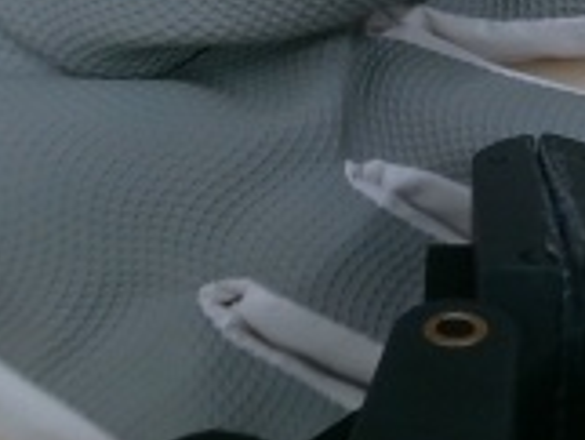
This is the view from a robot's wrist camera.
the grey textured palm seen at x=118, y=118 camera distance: 0.12 m.
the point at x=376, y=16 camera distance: 0.12 m.
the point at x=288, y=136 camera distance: 0.12 m.
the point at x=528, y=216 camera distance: 0.08 m.
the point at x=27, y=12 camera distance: 0.12 m.
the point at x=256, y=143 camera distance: 0.12 m.
